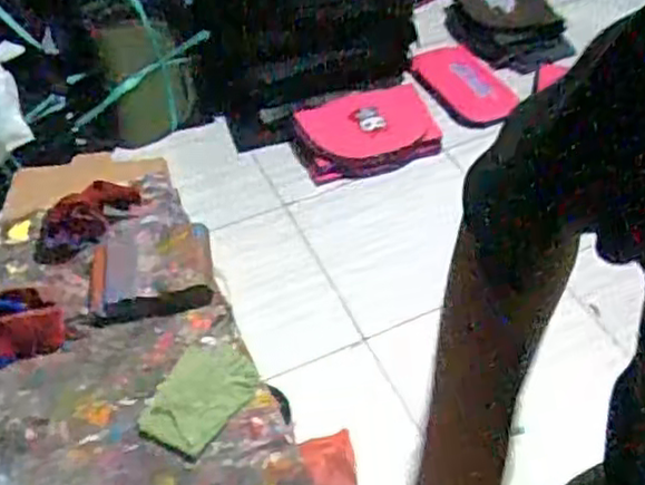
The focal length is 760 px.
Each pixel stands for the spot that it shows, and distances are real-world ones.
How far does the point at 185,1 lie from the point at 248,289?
638 mm

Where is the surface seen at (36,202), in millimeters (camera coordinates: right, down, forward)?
(-469, -66, 1262)

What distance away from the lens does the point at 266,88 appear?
2022 millimetres

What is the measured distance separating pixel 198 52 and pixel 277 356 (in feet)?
2.53

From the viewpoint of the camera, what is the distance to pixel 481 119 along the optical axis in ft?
6.05

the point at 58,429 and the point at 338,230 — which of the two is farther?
the point at 338,230

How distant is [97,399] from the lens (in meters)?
0.57

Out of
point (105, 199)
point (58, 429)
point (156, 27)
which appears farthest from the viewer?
point (156, 27)

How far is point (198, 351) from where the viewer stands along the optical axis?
1.961 feet

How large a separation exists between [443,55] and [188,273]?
153.1 cm

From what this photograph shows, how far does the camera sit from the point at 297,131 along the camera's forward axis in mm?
1737

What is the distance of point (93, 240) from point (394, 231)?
102.3 cm

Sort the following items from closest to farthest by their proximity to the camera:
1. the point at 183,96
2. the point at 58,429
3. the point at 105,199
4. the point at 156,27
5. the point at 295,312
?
the point at 58,429
the point at 105,199
the point at 295,312
the point at 156,27
the point at 183,96

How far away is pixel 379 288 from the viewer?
1.56 meters

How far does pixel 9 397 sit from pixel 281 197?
43.72 inches

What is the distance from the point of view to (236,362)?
583 millimetres

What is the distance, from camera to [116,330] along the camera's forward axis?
2.013 feet

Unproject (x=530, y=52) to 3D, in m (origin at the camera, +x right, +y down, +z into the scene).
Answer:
(0.556, -0.506, 2.008)

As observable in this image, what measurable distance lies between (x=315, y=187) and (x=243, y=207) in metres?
0.17

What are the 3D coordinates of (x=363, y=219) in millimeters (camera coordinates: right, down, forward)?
(89, -51, 1640)

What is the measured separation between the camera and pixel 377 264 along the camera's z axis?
1.59 meters

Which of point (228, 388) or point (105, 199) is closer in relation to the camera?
point (228, 388)
